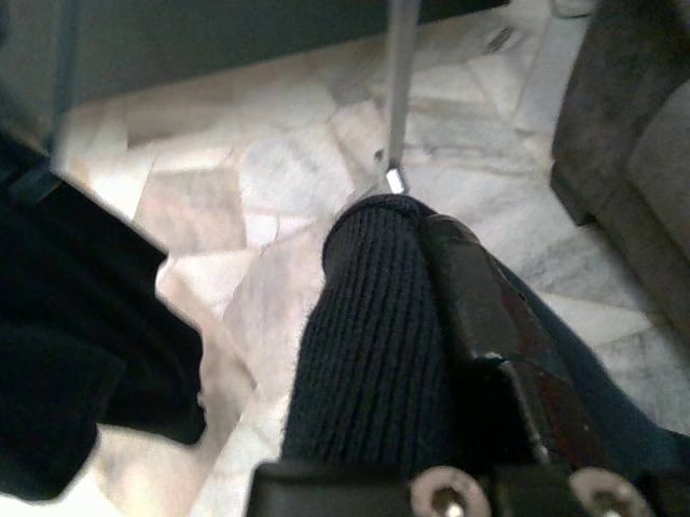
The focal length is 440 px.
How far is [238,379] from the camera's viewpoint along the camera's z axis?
0.813m

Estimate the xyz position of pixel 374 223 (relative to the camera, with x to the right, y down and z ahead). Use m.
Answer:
(0.005, -0.006, 0.077)

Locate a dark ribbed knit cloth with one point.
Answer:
[371,335]

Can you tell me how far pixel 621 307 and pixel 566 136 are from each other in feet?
1.164

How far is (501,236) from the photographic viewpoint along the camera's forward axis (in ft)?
3.085

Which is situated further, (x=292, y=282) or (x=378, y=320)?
(x=292, y=282)

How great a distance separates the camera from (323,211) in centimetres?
101.2

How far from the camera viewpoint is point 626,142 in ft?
2.275

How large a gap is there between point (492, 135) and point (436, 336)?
115.9 centimetres

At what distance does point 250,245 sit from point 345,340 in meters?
0.941

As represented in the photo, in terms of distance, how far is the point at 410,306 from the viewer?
0.063 meters

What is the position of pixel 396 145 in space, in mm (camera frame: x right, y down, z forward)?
(70, -151, 599)

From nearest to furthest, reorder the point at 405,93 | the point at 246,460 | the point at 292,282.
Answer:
1. the point at 405,93
2. the point at 246,460
3. the point at 292,282

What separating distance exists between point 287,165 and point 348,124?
0.690ft

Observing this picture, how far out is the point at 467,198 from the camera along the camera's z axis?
1.004m

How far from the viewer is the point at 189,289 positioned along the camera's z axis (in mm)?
925

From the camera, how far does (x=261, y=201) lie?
3.423ft
